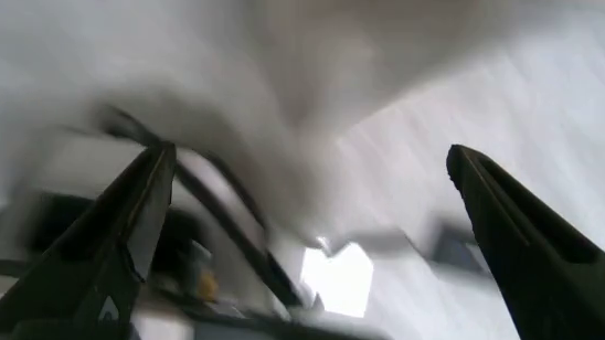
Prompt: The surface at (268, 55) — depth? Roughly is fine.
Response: 0.73 m

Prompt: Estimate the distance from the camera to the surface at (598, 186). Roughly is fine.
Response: 0.78 m

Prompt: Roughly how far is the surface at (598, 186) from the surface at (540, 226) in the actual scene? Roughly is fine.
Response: 0.88 m

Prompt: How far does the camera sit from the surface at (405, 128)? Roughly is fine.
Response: 0.77 m

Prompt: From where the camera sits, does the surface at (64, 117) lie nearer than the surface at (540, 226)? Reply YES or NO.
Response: NO

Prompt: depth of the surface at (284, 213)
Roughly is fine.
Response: 0.80 m

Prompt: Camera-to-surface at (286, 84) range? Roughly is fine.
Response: 0.75 m

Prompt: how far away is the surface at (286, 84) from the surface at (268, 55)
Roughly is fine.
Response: 0.07 m

